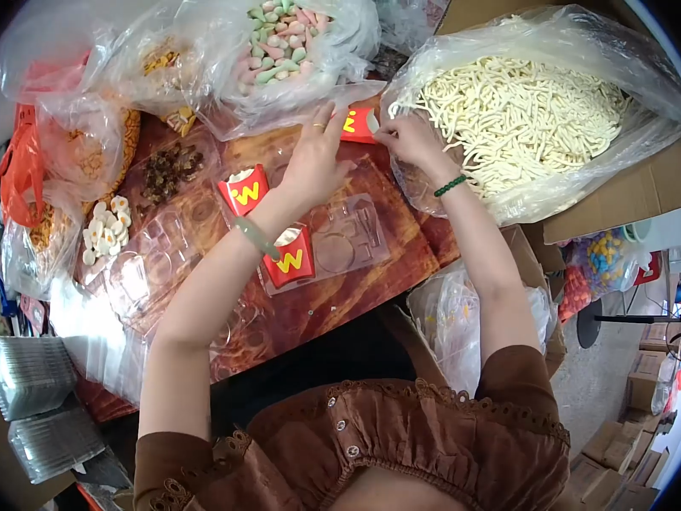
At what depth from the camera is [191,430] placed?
16.7 centimetres

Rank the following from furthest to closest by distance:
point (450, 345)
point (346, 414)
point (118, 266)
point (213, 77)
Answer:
1. point (450, 345)
2. point (118, 266)
3. point (213, 77)
4. point (346, 414)

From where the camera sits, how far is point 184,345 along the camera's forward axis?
0.220m

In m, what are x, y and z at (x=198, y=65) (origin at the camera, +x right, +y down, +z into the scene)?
(-0.219, -0.299, 0.281)

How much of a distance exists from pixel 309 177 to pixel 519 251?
2.379 feet

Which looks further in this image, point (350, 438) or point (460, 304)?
point (460, 304)

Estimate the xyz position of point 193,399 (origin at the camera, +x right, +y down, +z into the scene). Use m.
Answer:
(-0.137, 0.135, 0.189)

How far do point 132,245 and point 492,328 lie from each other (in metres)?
0.587

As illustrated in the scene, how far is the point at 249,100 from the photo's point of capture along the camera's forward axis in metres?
0.366

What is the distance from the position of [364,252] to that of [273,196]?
173mm

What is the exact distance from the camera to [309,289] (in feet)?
1.314

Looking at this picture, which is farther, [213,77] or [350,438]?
[213,77]

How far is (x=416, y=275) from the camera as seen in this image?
1.379ft

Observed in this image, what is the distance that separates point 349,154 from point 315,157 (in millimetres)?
185

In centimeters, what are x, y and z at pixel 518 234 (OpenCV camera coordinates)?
(55.1, -6.7, 67.0)

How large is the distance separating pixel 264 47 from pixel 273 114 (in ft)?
0.681

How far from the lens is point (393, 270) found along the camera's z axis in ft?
1.376

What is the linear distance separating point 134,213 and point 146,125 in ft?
0.667

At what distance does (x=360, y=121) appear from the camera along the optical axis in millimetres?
413

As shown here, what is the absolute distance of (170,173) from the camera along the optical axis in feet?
1.260

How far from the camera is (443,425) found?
0.180 m

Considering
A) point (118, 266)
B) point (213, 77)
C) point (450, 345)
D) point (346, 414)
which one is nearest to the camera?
point (346, 414)

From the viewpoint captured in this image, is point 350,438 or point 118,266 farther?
point 118,266
